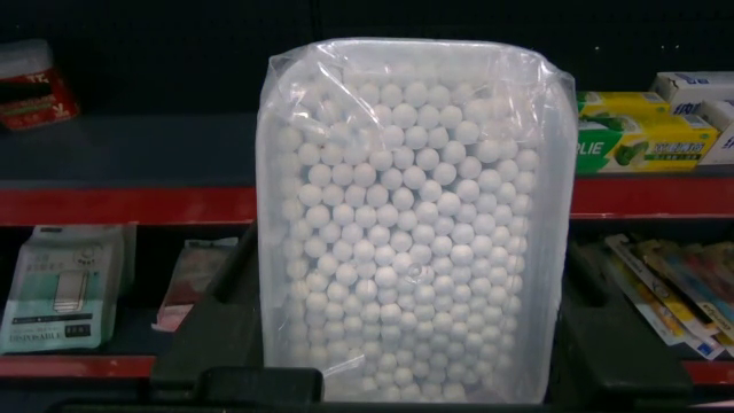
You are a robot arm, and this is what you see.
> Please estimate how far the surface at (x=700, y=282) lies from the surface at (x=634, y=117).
57.4 cm.
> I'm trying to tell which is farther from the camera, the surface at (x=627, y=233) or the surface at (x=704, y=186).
The surface at (x=627, y=233).
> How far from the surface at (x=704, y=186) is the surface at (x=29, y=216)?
66.7 cm.
